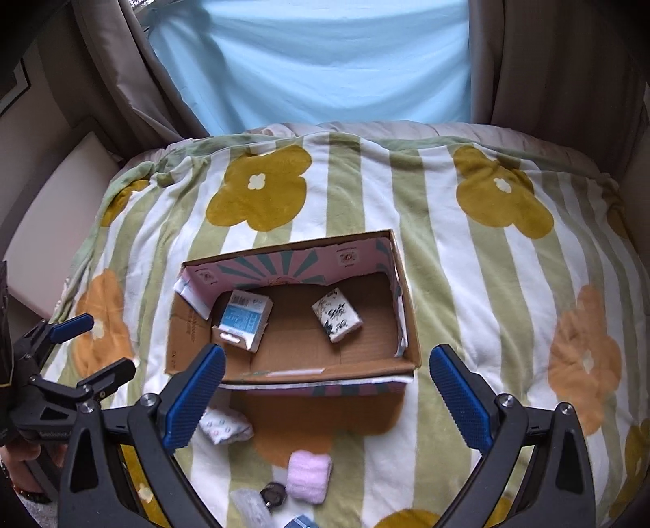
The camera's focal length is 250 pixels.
(1) Depth estimate for the spot at pixel x=344, y=462, please. (in cm) No need to be exact.
Solution: Approx. 27 centimeters
(2) From where this photo was taken, how far away is the spot at pixel x=204, y=302, in cm? No need to be exact.
Solution: Approx. 38 centimeters
(3) Calculate the distance from the spot at pixel x=204, y=302 to the spot at pixel x=272, y=80. (in cm) No need to be exact.
Solution: Approx. 82 centimeters
(4) Pick the farther one: the spot at pixel x=279, y=351 or the spot at pixel x=224, y=152.
Solution: The spot at pixel x=224, y=152
